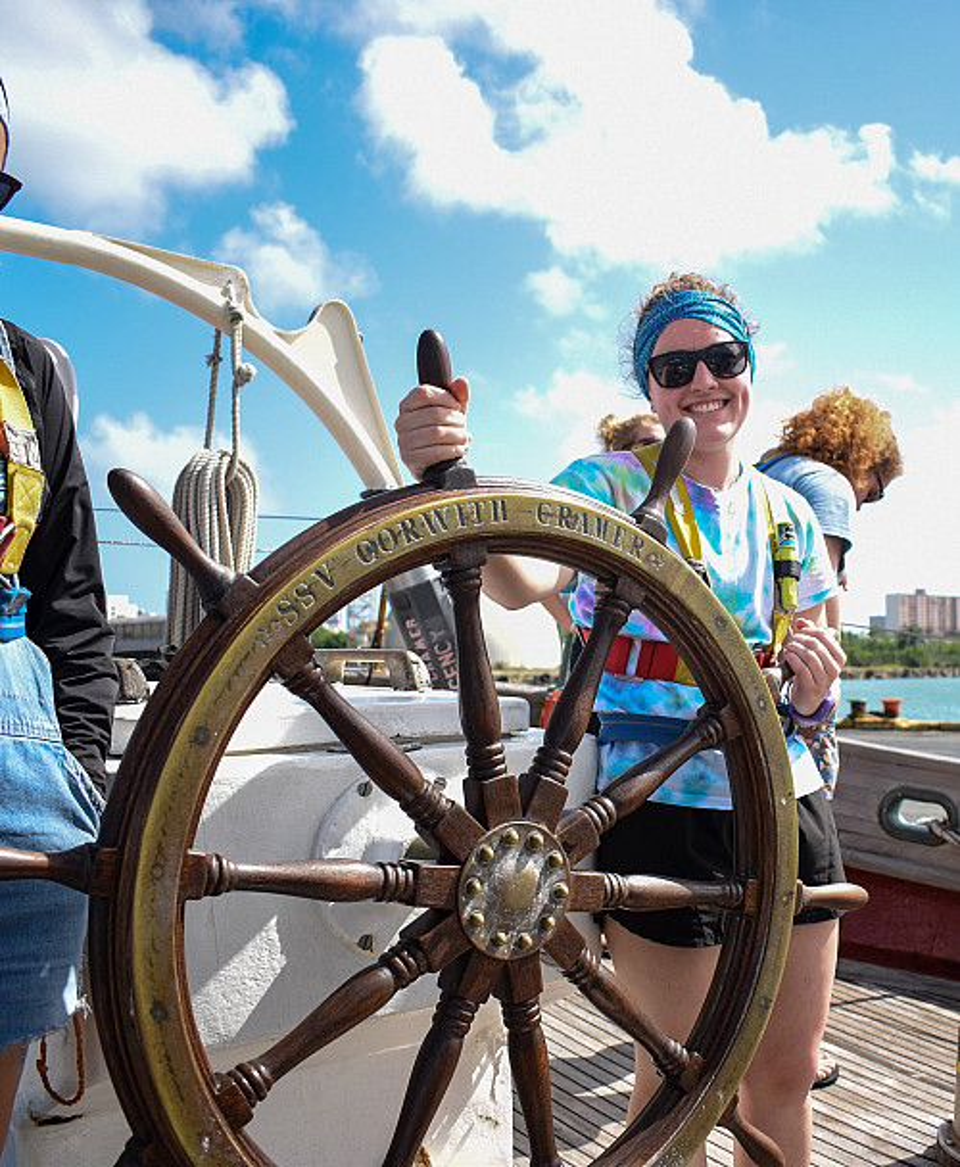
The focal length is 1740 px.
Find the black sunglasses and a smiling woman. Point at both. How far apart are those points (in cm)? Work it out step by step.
Black sunglasses: at (692, 357), depth ≈ 269.4 cm
Smiling woman: at (667, 695), depth ≈ 255.1 cm
Offset in the image plane ≈ 51.6 cm
Depth offset = 269.4 - 255.1 = 14.3 cm
Straight-line distance = √(offset in the image plane² + depth offset²) = √(51.6² + 14.3²) = 53.5 cm
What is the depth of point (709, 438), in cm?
267.3
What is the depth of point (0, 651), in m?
2.177
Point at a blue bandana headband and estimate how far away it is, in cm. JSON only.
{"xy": [682, 311], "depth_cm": 272.0}
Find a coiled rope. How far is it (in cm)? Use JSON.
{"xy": [214, 500], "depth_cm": 354.7}
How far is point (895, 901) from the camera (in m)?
4.911
